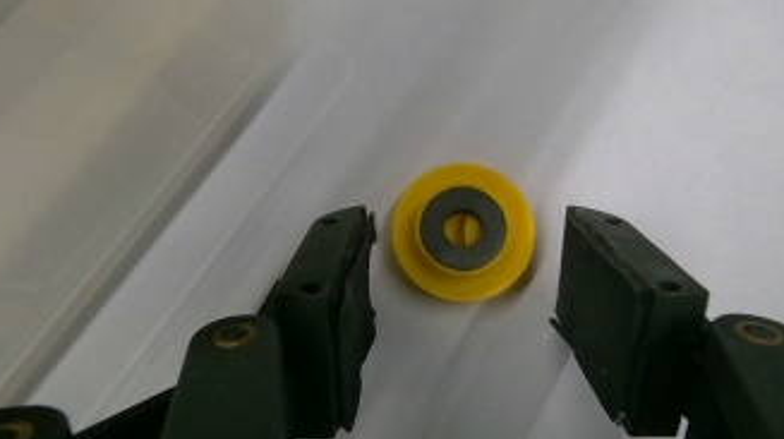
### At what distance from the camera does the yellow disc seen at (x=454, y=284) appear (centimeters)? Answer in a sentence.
Relative to the camera, the yellow disc seen at (x=454, y=284) sits at a depth of 10.8 cm.

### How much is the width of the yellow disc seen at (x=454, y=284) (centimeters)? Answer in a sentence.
The width of the yellow disc seen at (x=454, y=284) is 2.9 cm.

